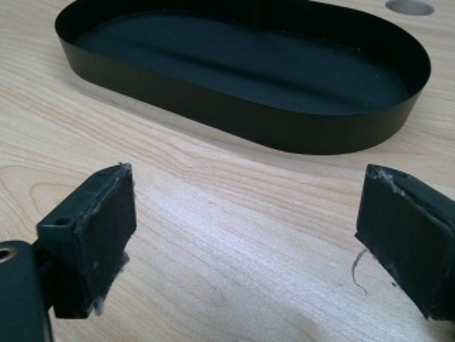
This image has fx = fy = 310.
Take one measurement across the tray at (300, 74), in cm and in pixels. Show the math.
Actual size ≈ 24.5 cm
Opposite edges: (83, 76), (428, 76)
Size in pixels = 428 − 83 = 345 px
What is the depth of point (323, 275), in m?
0.134
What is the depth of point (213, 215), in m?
0.157
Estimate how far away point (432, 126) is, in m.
0.202
